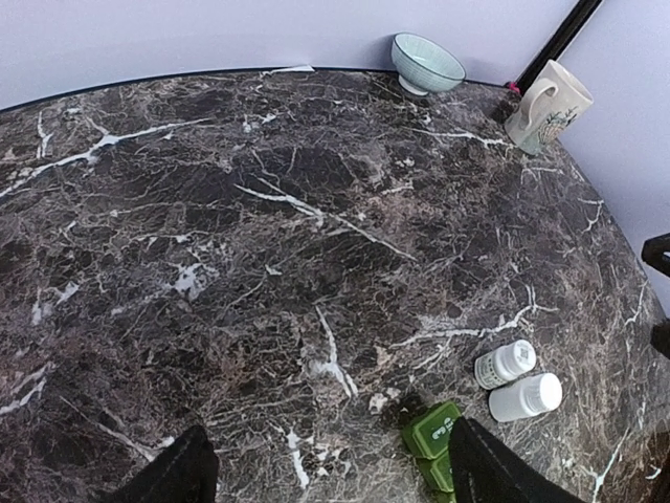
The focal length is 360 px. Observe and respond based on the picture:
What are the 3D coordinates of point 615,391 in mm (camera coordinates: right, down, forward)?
(354, 169, 318)

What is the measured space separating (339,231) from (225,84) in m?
0.22

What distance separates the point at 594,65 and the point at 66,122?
35.25 inches

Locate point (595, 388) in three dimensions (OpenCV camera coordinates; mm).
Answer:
(308, 154, 311)

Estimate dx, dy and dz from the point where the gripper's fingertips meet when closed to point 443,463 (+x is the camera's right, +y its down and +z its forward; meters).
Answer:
(0.028, 0.000, -0.014)

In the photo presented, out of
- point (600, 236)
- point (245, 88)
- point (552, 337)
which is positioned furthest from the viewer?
point (600, 236)

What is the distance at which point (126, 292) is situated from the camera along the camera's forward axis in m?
0.22

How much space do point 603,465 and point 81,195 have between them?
0.58 m

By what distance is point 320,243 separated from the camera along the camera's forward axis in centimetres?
29.3

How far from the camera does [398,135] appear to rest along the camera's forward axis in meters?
0.40

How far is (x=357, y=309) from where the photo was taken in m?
0.27

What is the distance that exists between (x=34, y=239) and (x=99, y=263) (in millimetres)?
65

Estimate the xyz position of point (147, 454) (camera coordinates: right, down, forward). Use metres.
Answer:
(-0.109, 0.122, 0.177)

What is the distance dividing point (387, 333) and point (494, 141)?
14.61 inches

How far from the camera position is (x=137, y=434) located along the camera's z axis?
0.595ft

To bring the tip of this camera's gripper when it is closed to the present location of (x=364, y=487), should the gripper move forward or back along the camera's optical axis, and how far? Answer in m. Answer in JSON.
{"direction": "forward", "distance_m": 0.113}

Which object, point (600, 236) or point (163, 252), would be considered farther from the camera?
point (600, 236)

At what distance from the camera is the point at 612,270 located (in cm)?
43.5

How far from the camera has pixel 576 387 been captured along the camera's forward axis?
0.993 feet

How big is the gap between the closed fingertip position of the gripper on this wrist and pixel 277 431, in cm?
13.7

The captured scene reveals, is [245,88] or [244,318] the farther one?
[245,88]

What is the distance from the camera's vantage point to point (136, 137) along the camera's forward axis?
288mm

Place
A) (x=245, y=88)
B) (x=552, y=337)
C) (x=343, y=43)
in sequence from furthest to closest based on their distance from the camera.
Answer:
1. (x=343, y=43)
2. (x=245, y=88)
3. (x=552, y=337)

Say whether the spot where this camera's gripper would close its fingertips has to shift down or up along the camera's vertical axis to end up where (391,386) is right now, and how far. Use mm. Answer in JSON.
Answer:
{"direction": "down", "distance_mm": 44}

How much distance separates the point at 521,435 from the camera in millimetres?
257

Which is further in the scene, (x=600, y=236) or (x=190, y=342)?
(x=600, y=236)

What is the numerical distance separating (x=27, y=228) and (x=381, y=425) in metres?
0.31
